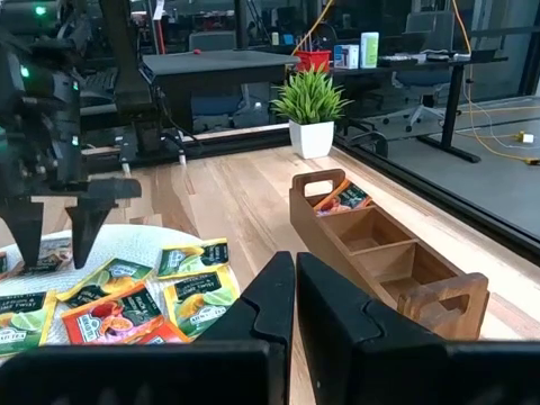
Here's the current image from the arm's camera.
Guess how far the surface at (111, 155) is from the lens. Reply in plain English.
The depth is 73.4 cm.
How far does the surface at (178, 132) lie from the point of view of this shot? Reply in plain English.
That's 79.0 cm.
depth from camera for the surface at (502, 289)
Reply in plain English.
Its depth is about 33.9 cm.
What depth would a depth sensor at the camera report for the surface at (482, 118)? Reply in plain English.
The camera is 410.5 cm from the surface at (482, 118).
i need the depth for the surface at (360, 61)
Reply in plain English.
About 258.3 cm from the camera.
